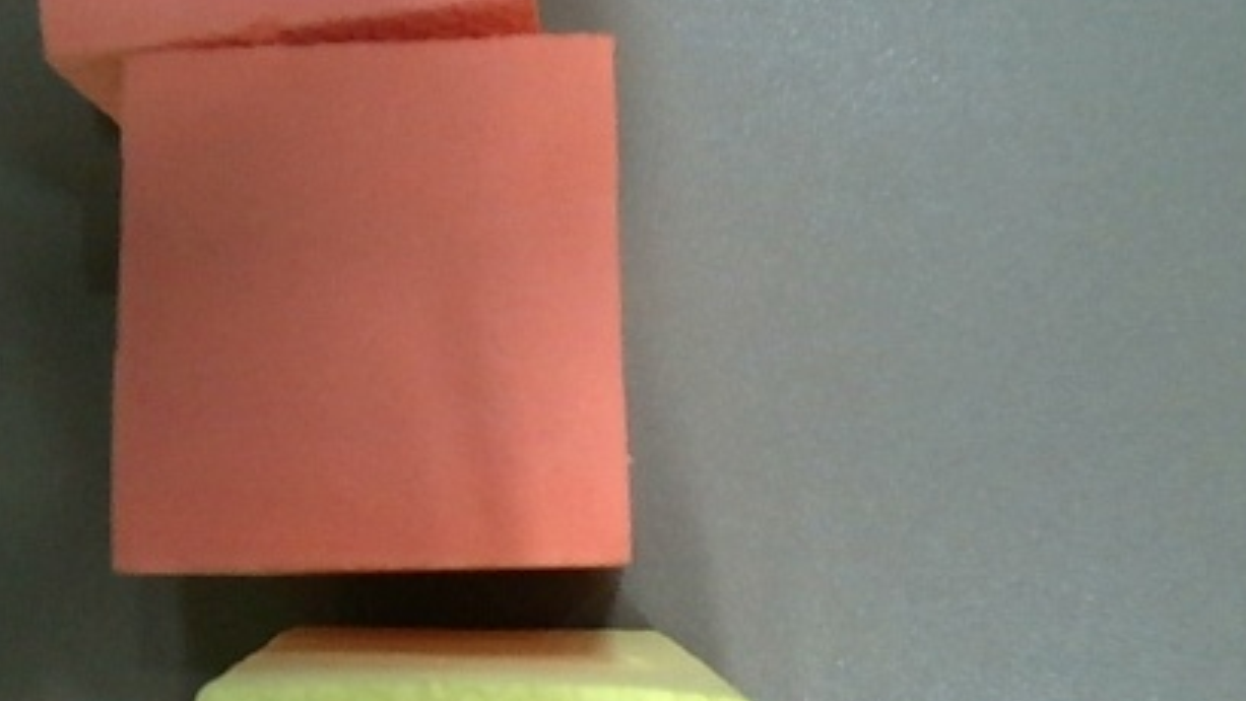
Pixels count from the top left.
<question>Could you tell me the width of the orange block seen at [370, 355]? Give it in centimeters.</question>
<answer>Roughly 5.7 centimeters.</answer>
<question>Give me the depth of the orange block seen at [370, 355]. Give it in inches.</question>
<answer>Approximately 5.2 inches.</answer>
